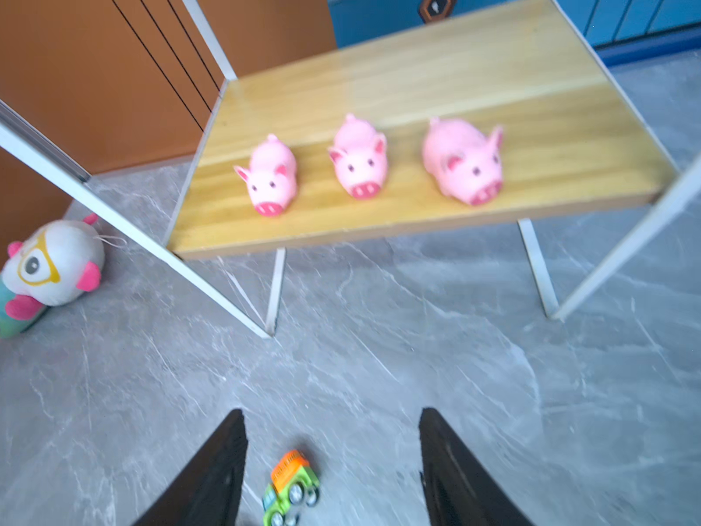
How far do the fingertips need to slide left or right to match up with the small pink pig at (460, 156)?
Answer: right by 6 cm
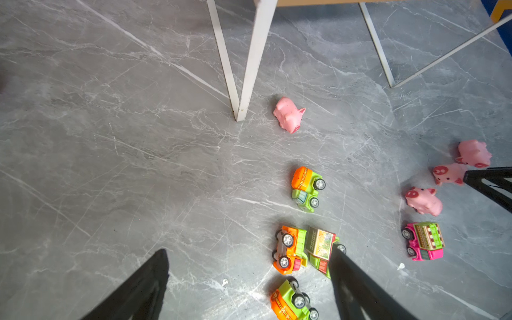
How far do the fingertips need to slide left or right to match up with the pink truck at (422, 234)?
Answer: right by 23 cm
